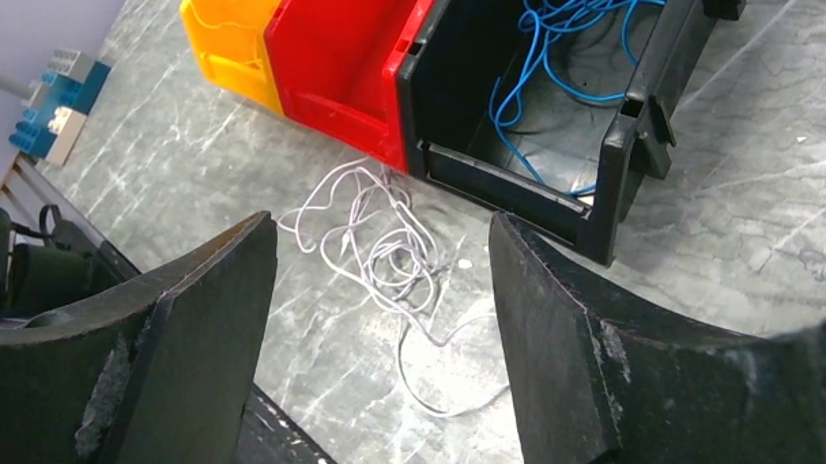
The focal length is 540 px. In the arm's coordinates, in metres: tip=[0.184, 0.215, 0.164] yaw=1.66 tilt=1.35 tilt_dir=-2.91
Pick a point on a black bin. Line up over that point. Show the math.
Black bin: at (525, 162)
Spot straight below the gripper: (564, 303)
Error right in the image ≈ -0.010 m
Error up in the image ≈ 0.077 m
Image right, in the arm's axes = (cos(yaw), sin(yaw)) = (cos(1.66), sin(1.66)) = (-0.089, 0.996)
Image up, in the arm's axes = (-sin(yaw), cos(yaw)) = (-0.996, -0.089)
Move = error right × image right + error up × image up = -0.010 × (-0.089, 0.996) + 0.077 × (-0.996, -0.089) = (-0.076, -0.017) m
New position = tip + move = (0.184, 0.215) + (-0.076, -0.017) = (0.108, 0.198) m
Distance to move = √((-0.076)² + (-0.017)²) = 0.078 m
Lined up before moving (within 0.02 m)? 0.078 ≥ 0.02, so no
